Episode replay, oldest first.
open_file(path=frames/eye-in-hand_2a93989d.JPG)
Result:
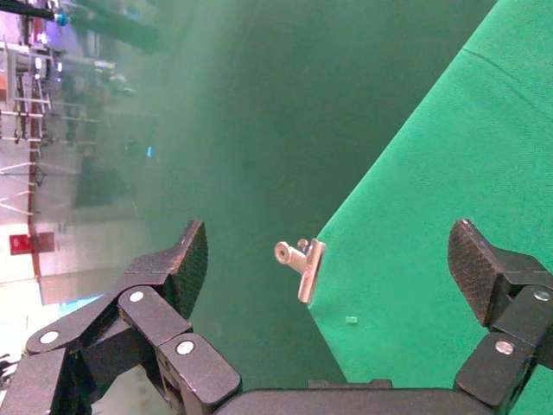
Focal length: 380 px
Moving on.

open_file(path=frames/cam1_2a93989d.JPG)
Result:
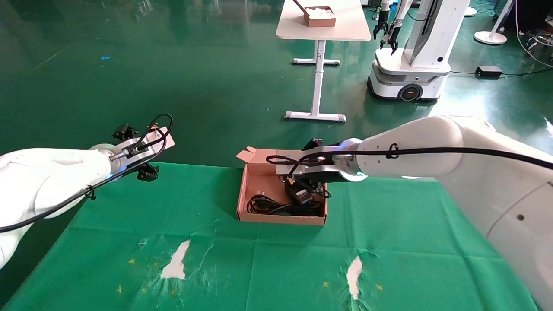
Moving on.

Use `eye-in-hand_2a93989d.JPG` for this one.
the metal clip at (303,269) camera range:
0.425m
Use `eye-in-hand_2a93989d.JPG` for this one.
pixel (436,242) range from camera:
0.291m
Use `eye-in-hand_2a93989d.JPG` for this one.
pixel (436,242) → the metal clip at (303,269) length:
0.170m
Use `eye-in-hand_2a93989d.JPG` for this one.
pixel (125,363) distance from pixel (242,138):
0.454m
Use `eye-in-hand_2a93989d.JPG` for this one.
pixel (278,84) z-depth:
0.458m
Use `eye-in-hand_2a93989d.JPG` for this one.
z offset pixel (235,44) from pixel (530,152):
0.306m
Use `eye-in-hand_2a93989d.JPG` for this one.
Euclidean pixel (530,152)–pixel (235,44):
0.426m
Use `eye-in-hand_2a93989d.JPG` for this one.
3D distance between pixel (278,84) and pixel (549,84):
0.298m
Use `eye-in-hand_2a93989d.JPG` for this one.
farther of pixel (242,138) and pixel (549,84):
pixel (242,138)
